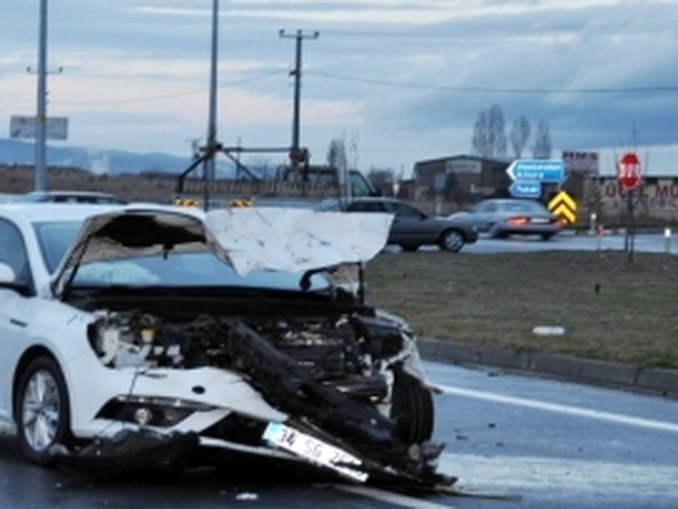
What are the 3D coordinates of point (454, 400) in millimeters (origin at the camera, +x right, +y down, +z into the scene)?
(877, 1107, 17728)

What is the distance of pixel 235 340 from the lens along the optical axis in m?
12.1

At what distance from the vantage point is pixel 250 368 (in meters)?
12.0

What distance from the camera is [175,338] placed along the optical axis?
12134 mm

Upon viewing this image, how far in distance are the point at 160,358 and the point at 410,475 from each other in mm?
1432

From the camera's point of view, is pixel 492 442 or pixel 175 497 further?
pixel 492 442

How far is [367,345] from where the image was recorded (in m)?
12.5

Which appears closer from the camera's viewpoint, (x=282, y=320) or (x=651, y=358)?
(x=282, y=320)

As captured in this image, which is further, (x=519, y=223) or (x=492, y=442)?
(x=519, y=223)

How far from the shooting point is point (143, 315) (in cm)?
1219

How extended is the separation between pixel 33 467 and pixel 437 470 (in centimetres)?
217

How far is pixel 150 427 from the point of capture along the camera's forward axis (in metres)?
11.9

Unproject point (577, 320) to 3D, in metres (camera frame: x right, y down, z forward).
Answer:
(2.64, 0.73, 26.04)

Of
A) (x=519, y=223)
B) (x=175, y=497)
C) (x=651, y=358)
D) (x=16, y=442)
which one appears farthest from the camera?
(x=519, y=223)

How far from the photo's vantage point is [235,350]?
12080mm

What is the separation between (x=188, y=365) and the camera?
12.1 m

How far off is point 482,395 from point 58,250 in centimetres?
586

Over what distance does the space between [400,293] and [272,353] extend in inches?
802

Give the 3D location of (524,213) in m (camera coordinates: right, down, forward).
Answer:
(5.49, -1.22, 69.43)

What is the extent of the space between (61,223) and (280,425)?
92.1 inches

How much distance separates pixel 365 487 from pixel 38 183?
39.5m

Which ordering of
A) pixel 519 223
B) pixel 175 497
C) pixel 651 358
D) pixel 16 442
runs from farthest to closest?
pixel 519 223
pixel 651 358
pixel 16 442
pixel 175 497

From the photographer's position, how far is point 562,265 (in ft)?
147
